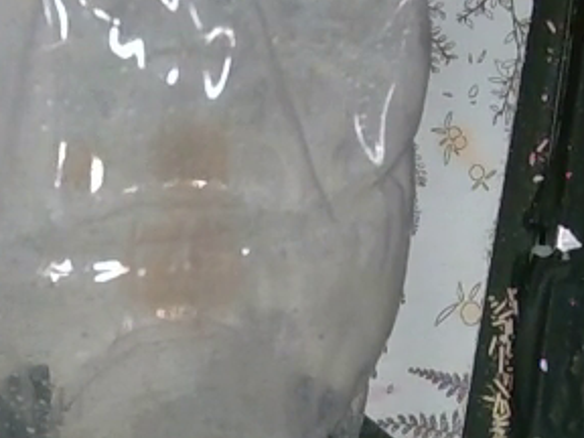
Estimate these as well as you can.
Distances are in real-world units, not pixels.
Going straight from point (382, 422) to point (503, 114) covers 123 mm.
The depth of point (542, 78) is 322 mm.
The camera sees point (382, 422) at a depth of 284 mm.
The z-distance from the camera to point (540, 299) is 309 mm.
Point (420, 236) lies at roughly 299 mm from the camera.
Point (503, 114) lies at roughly 313 mm from the camera.
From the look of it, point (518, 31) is 320 mm from the camera.
